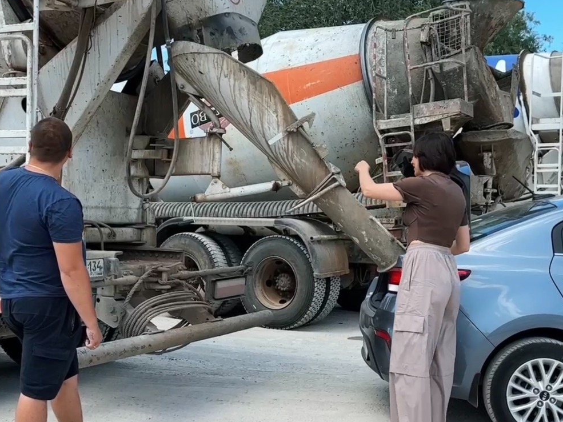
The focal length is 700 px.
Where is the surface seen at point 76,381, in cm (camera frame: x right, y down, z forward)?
(-107, 89, 368)

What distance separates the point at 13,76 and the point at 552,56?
8.60 metres

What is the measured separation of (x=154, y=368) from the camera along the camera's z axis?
5.96 meters

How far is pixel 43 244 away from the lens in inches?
130

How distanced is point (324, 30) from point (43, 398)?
5.77 metres

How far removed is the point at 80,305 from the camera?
326 centimetres

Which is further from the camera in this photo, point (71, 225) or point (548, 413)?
point (548, 413)

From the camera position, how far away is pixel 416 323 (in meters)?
3.54

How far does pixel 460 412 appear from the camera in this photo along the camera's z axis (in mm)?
4633

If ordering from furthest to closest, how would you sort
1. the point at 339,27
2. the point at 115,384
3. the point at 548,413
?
the point at 339,27
the point at 115,384
the point at 548,413

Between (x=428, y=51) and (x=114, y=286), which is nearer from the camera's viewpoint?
(x=114, y=286)

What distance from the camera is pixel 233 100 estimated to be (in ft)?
16.1

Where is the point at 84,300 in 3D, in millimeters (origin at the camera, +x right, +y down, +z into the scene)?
(-914, 414, 3269)

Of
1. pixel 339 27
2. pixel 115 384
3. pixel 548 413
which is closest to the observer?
pixel 548 413

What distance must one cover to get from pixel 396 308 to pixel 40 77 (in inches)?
114

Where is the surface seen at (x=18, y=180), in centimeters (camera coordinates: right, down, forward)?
(-125, -15, 336)

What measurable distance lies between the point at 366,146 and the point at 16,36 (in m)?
4.10

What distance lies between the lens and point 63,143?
3.40m

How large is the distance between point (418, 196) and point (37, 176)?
1.90 m

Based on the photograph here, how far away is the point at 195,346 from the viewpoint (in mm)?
6791

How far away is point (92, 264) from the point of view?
4.36 m

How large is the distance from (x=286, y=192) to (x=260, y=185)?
0.95m

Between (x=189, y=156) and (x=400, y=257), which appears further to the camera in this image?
(x=189, y=156)
